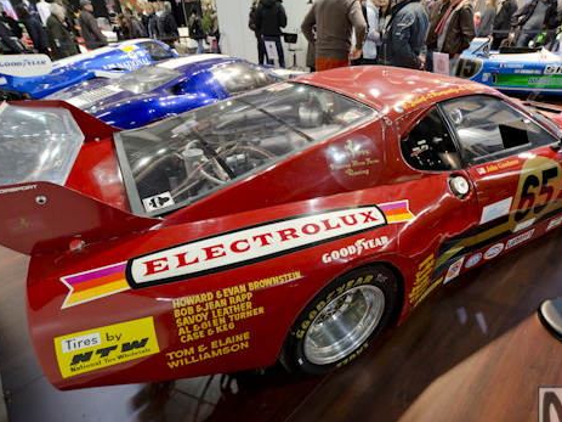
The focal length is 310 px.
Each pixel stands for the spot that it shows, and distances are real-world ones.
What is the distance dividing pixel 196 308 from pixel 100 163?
92cm

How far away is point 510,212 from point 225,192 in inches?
62.3

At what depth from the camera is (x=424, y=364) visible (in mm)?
1503

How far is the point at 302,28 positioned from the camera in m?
4.43

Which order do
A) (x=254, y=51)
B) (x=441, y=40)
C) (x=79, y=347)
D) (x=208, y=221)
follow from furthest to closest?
1. (x=254, y=51)
2. (x=441, y=40)
3. (x=208, y=221)
4. (x=79, y=347)

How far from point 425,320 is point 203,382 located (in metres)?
1.24

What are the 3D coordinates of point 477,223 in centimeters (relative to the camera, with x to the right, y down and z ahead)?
(101, 6, 155)

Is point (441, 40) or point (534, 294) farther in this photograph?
point (441, 40)

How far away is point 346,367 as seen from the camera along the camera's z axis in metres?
1.51

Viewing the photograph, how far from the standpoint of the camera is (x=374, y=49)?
6.00m

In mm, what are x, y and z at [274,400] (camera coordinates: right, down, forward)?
(-25, 859, 1375)

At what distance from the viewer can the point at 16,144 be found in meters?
1.20

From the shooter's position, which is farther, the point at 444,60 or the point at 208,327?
the point at 444,60

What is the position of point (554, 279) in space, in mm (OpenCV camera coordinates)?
(1795, 447, 1949)

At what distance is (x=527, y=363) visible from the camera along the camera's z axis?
149 centimetres

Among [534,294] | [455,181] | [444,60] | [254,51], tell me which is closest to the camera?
[455,181]

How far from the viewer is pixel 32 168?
1.05 m

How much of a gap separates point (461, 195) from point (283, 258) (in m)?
0.98

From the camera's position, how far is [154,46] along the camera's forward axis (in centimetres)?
573

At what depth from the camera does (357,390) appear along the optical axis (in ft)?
4.61

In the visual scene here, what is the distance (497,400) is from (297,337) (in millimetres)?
992

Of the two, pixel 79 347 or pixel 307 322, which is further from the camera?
pixel 307 322

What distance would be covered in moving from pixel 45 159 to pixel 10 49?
307 inches
